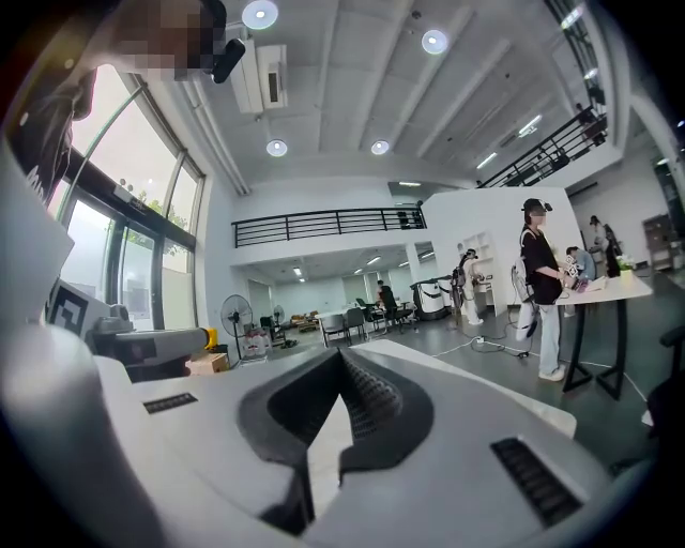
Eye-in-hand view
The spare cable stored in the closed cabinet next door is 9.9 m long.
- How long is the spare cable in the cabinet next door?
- The spare cable is 9.9 m long.
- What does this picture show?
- It shows a bright, high-ceilinged indoor workspace seen through a wide-angle lens, with your dark gripper jaws in the foreground and several people around the room.
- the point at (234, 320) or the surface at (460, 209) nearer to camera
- The point at (234, 320)
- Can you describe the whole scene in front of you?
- Your dark, textured gripper jaws are in the foreground, and a large white room with a grey floor and round ceiling lights opens up beyond them. Tall windows and a standing fan are on the left, while a person in a black top and light trousers stands at a white table on the right. More people, tables and chairs are further back, below an upper level with black railings.
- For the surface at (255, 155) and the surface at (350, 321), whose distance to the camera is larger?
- The surface at (255, 155)
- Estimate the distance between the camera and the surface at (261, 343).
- 3.38m
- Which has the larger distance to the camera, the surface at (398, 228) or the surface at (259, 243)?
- The surface at (398, 228)
